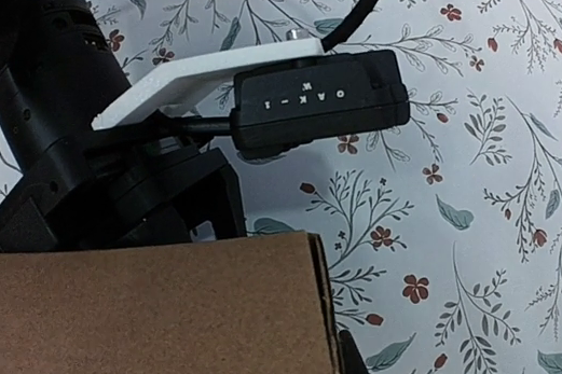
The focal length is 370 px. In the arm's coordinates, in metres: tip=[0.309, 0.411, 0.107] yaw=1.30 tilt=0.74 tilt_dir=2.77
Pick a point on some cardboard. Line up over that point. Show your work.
Cardboard: pixel (217, 328)
Where the gripper would land: (305, 308)
Offset right in the picture ≈ -0.021 m
Offset up in the picture ≈ 0.013 m (measured in the arm's xy plane; from this camera angle, the point appears below the landing spot)
Picture right, in the arm's axes = (cos(yaw), sin(yaw)) = (cos(1.30), sin(1.30)) = (0.267, 0.964)
Picture up, in the arm's axes = (-sin(yaw), cos(yaw)) = (-0.964, 0.267)
Move = offset right * picture right + offset up * picture up = -0.021 * (0.267, 0.964) + 0.013 * (-0.964, 0.267) = (-0.018, -0.017) m
Goal = tip + move = (0.309, 0.411) + (-0.018, -0.017) = (0.291, 0.394) m
Distance to move = sqrt((-0.018)^2 + (-0.017)^2) = 0.025 m
Lined up before the move (within 0.02 m)? 0.025 >= 0.02, so no
